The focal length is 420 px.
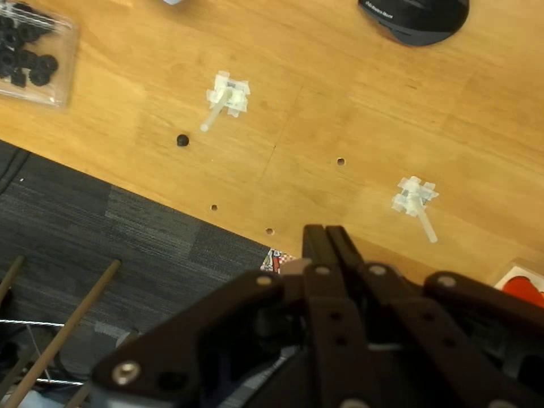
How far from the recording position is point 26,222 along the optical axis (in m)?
1.545

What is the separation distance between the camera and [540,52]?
0.434 meters

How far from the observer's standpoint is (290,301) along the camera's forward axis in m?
0.122

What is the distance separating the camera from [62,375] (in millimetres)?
1890

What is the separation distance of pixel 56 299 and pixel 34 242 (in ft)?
0.924

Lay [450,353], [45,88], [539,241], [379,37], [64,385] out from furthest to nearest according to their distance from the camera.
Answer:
[64,385] > [539,241] > [45,88] > [379,37] > [450,353]

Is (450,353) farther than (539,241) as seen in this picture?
No

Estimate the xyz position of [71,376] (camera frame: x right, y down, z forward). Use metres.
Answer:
(-0.950, 0.817, 1.909)

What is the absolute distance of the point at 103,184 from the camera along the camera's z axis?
1.447 m

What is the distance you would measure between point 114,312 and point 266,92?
1.517 m

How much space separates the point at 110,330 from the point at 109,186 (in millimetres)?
699

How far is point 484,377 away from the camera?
7.8cm

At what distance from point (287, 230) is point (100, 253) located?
4.083ft

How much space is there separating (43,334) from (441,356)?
2.028 meters

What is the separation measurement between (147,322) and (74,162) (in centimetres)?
133.6

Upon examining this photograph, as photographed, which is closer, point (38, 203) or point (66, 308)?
point (38, 203)

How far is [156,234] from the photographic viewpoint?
1523 mm

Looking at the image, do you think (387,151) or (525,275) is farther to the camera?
(525,275)

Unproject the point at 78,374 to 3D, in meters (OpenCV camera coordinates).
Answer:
(-0.921, 0.811, 1.923)

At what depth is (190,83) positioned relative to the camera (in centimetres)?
47.7

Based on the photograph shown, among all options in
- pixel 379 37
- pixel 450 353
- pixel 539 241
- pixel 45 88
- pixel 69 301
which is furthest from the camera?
pixel 69 301

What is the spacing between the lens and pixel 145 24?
17.75 inches

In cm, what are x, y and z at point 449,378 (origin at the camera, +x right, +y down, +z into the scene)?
(3.3, 3.2, 7.9)
